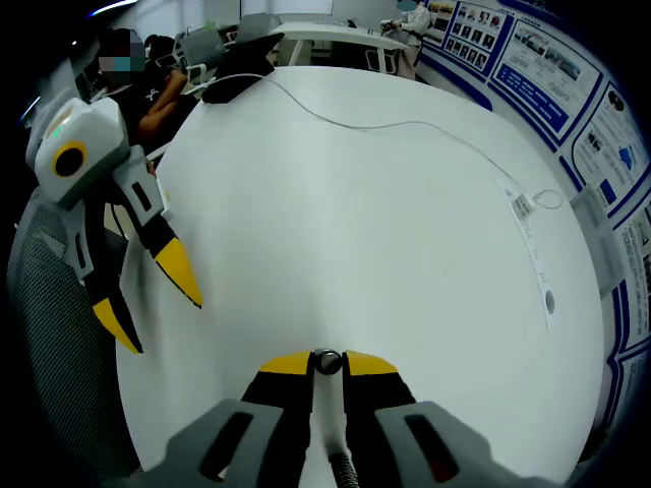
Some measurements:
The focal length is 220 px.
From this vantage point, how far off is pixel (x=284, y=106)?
31.0 centimeters.
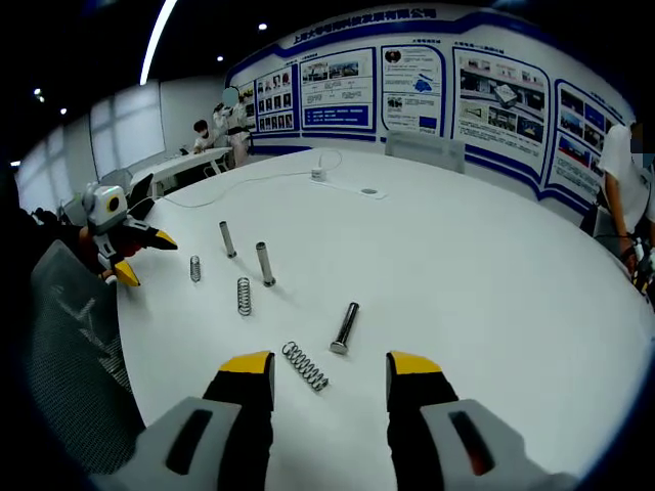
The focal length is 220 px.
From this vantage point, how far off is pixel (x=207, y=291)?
25.1 centimeters.
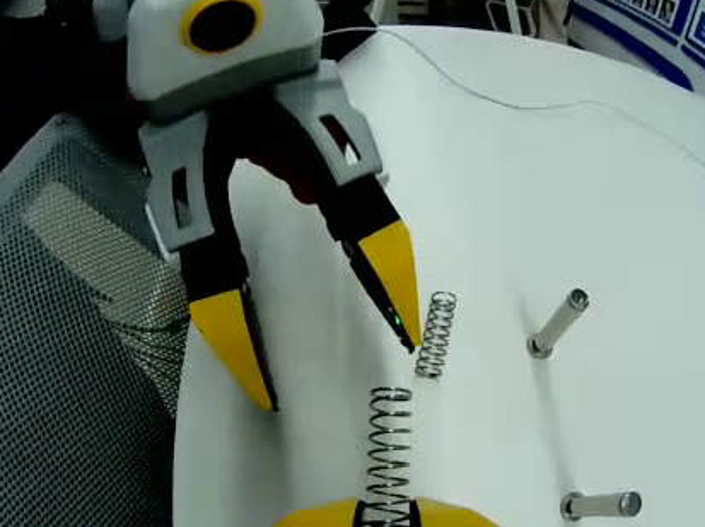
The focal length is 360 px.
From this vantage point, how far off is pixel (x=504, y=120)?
35.0 centimeters.
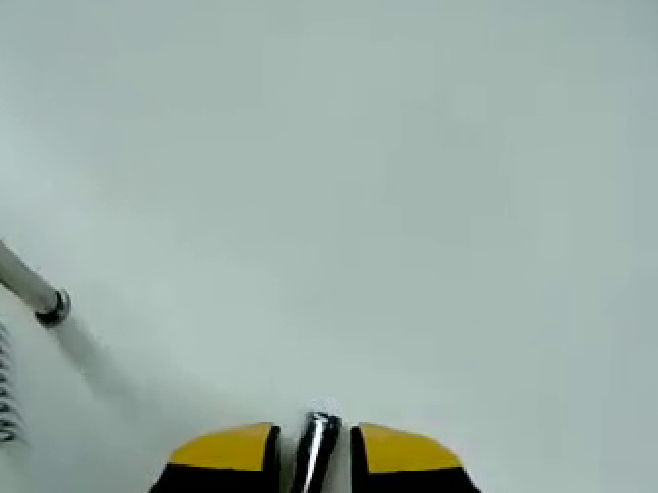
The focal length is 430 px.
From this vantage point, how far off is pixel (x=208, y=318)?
14.7 centimeters.
